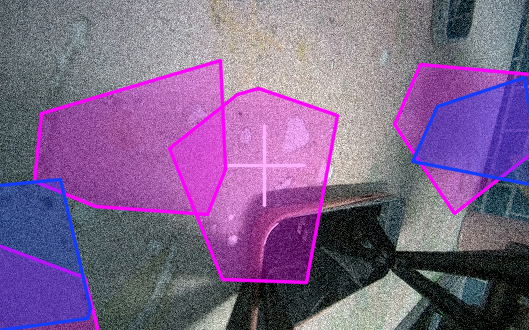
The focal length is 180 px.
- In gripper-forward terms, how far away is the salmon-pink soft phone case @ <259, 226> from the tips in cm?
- 1.3 centimeters
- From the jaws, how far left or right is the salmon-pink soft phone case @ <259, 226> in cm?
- right: 0.2 centimeters
